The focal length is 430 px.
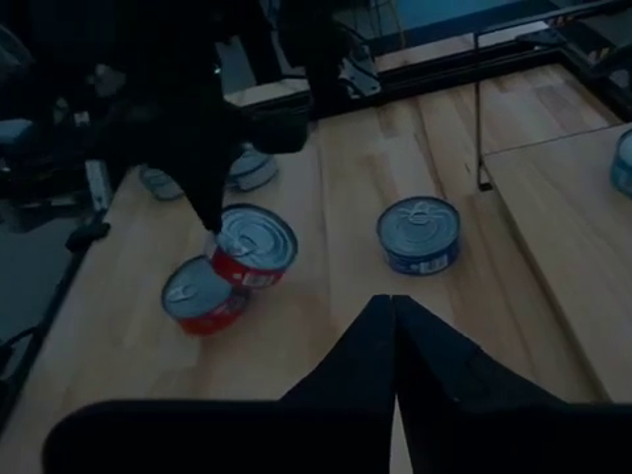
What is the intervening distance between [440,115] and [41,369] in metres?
0.591

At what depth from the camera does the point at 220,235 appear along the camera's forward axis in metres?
0.401

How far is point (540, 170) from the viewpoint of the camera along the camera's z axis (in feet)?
1.369

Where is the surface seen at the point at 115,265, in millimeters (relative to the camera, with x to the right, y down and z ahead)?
(-258, 37, 570)

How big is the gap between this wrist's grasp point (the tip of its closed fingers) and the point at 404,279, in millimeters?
326

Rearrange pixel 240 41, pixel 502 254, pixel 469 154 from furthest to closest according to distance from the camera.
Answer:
pixel 240 41 > pixel 469 154 > pixel 502 254

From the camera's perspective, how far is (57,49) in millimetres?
262

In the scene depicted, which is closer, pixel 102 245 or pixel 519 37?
pixel 102 245

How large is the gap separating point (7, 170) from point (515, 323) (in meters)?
0.852

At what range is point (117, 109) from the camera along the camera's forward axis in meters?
0.313

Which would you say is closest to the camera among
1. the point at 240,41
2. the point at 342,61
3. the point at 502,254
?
the point at 502,254

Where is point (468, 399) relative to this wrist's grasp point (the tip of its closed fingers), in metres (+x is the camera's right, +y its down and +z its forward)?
(0.001, 0.003, -0.052)

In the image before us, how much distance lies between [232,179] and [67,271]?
24.8cm

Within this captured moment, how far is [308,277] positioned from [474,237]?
0.593ft

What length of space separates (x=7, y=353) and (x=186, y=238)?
220mm

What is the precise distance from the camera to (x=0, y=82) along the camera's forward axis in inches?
60.36

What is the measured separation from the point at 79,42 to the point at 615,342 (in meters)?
0.397

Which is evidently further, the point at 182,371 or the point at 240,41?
the point at 240,41

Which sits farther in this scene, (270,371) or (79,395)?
(79,395)

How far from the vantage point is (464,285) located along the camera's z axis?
400 mm

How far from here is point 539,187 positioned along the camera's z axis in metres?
0.401

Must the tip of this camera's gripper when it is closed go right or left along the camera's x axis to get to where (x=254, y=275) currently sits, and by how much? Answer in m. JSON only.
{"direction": "left", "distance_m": 0.075}

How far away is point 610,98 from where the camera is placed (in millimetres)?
522

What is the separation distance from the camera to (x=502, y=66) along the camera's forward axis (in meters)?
0.645

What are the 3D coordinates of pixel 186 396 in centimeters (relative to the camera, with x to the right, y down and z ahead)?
(-11.9, 14.7, 40.1)

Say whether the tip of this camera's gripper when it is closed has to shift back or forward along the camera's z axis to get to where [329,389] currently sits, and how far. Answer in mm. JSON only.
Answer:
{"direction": "back", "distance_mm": 48}

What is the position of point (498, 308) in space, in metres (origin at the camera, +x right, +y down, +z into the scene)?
(0.165, 0.065, 0.372)
